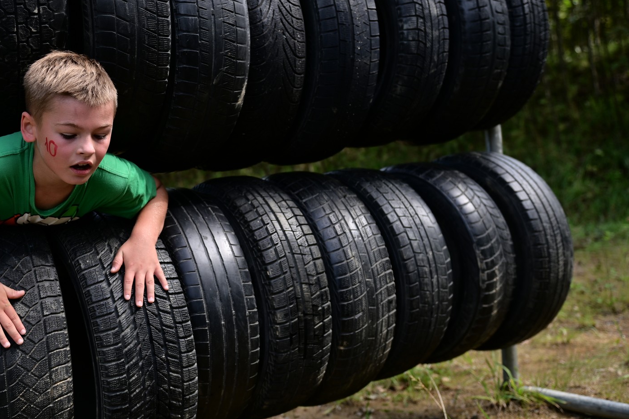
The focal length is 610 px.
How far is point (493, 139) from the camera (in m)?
3.242
